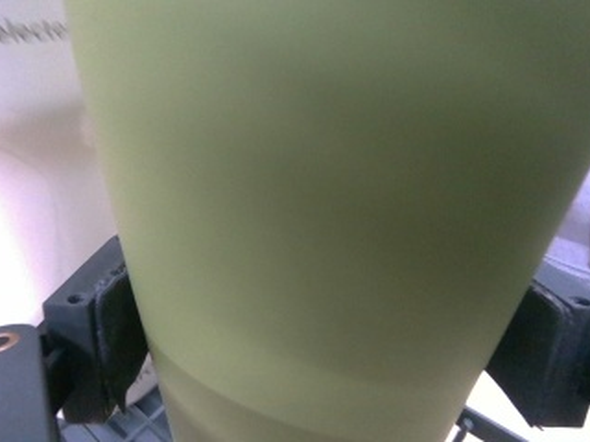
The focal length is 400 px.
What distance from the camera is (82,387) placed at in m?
0.067

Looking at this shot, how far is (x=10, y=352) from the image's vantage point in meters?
0.057

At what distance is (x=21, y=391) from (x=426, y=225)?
5.6 centimetres

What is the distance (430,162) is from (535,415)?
6.0cm

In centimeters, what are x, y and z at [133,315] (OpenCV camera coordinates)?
(-3.2, 1.9, 7.7)

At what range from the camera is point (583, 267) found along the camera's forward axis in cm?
140.8

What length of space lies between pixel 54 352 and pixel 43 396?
0.050 feet

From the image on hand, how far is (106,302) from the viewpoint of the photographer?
0.220 ft

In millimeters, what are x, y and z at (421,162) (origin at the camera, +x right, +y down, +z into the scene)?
(12, -6, 40)

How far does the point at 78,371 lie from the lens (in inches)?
2.61

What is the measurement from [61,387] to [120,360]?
0.035 ft

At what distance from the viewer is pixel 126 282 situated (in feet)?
0.241

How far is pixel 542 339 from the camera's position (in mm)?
71

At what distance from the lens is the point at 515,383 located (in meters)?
0.078

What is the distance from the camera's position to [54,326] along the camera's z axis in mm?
64

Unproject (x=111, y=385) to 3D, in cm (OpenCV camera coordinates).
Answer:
(-3.3, 3.0, 6.9)
